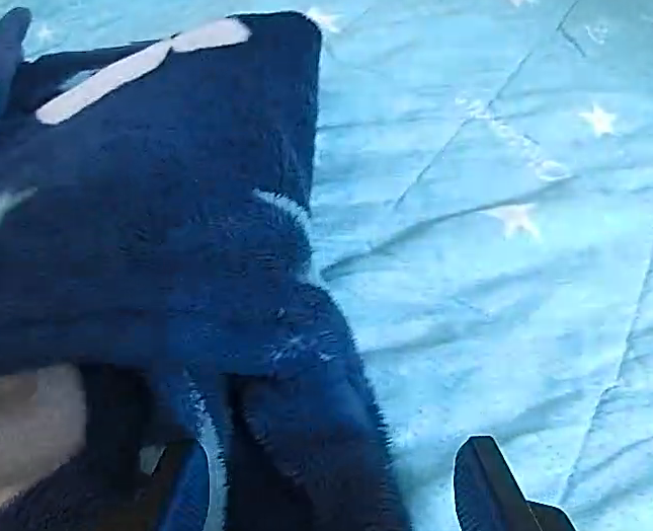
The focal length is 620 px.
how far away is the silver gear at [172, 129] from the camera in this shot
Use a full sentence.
This photo doesn't show any silver gear.

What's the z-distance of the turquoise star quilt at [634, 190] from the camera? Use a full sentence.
The turquoise star quilt at [634, 190] is at a depth of 8.5 inches.

